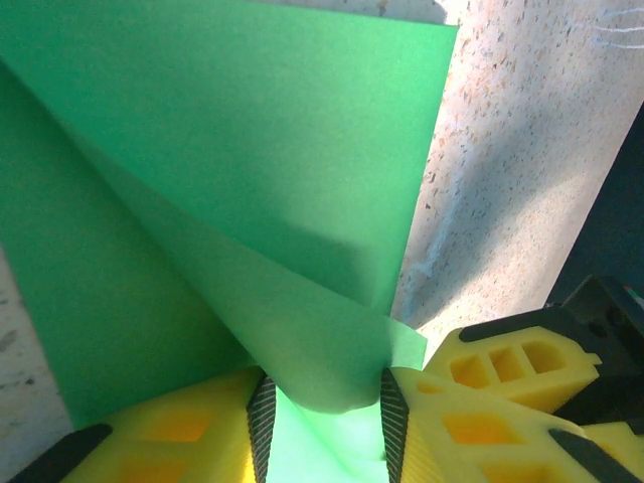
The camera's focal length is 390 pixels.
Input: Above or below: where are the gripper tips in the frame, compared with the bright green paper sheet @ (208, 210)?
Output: Below
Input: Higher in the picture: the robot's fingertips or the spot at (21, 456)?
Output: The robot's fingertips
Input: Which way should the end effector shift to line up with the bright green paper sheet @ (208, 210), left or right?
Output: Left
